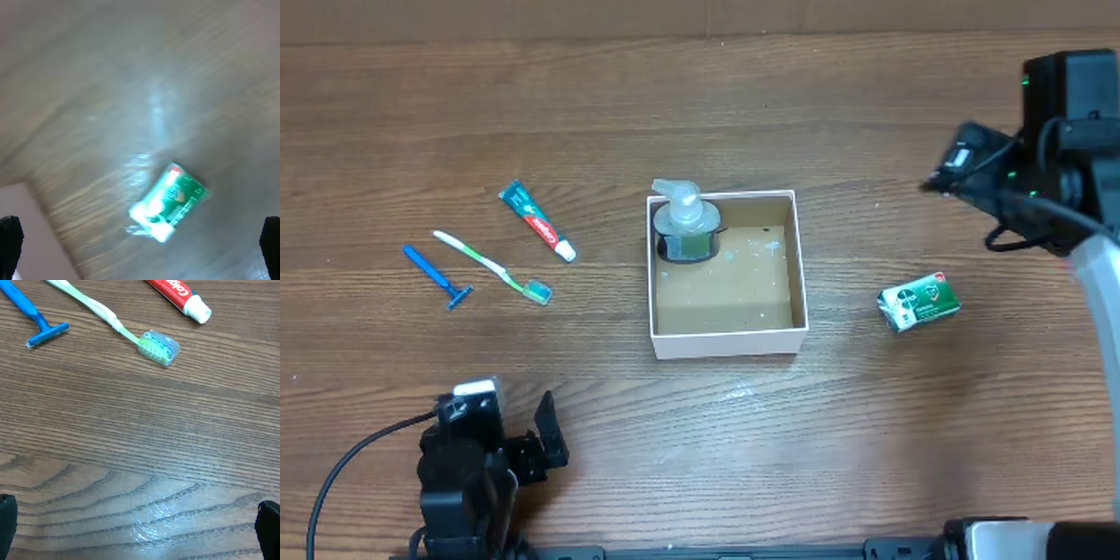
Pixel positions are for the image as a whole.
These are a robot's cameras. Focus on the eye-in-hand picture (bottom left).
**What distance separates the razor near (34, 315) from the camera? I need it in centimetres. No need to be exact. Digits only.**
23

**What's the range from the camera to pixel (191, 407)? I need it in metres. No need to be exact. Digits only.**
0.22

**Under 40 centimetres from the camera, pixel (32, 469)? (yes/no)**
Yes

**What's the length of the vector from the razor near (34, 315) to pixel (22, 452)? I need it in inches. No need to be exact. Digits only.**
5

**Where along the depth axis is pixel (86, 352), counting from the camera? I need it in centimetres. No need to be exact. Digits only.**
24

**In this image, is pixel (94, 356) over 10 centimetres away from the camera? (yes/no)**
Yes

